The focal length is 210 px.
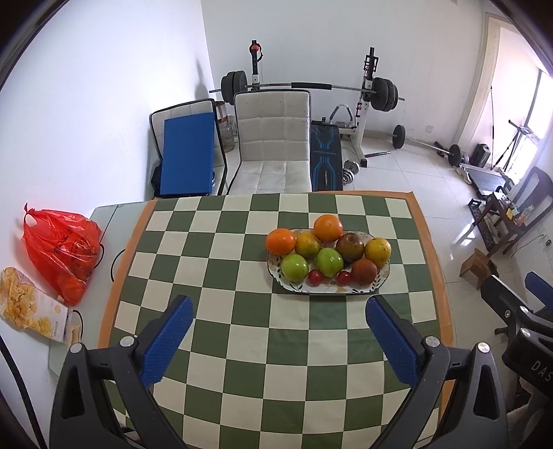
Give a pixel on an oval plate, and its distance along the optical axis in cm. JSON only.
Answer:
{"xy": [382, 276], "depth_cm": 41.9}

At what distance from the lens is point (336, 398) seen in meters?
0.302

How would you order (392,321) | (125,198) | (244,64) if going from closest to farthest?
(392,321) → (125,198) → (244,64)

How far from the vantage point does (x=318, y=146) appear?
1655 millimetres

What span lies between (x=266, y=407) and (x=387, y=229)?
511 millimetres

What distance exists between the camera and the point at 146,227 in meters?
0.553

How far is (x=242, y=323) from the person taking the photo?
0.399 m

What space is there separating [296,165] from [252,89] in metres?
1.023

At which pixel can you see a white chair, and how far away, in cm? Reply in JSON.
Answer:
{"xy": [273, 152], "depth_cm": 113.2}

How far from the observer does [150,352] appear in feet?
0.203

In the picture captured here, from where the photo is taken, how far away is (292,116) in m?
0.968

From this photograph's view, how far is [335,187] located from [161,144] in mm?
1204

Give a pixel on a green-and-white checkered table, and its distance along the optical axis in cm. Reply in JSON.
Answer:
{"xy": [242, 332], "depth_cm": 39.0}

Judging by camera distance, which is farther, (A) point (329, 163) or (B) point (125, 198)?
(A) point (329, 163)

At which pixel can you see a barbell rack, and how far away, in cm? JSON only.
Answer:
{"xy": [370, 90], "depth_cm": 138.2}

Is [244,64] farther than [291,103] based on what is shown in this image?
Yes

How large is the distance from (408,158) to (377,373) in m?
2.302

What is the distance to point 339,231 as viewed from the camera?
44.4cm

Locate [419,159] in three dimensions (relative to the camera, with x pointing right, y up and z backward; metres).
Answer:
(1.614, 0.856, -1.914)

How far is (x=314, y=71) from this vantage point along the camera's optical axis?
1552mm

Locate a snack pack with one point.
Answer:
(29, 304)

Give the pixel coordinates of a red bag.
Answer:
(61, 249)

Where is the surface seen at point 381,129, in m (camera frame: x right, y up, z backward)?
(1.198, 1.224, -2.021)
